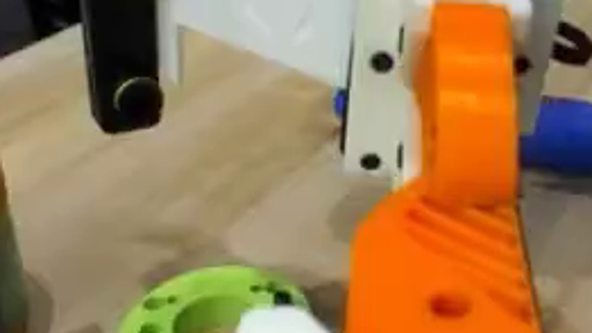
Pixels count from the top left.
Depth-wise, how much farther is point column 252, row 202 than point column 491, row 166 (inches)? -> 13.1 inches.
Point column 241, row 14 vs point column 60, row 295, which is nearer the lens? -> Point column 241, row 14.
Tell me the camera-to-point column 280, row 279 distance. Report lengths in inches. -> 16.5 inches.
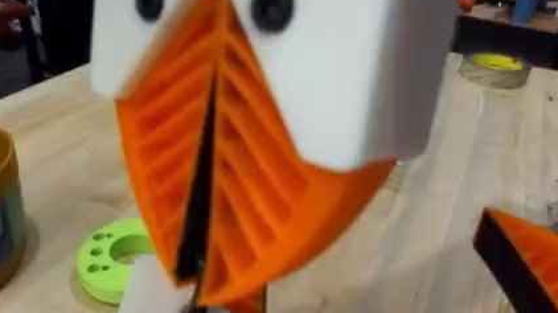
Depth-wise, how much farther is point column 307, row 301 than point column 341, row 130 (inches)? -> 10.7 inches.
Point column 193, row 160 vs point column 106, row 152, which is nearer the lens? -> Point column 193, row 160.
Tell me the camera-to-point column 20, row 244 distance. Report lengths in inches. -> 14.6 inches.
